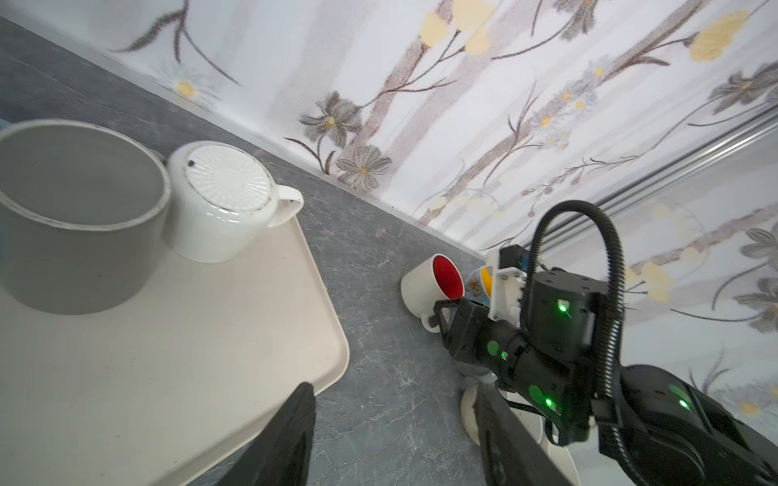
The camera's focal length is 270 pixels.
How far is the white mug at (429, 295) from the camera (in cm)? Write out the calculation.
Real size ≈ 10.8 cm
Edge pixels: (411, 312), (458, 271)
Size in pixels = √((458 - 411)² + (312 - 271)²) = 62 px
Depth = focal length × real size / size in pixels = 270 × 10.8 / 62 = 47.0 cm
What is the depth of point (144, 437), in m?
0.201
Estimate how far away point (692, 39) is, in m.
0.446
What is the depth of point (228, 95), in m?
0.400
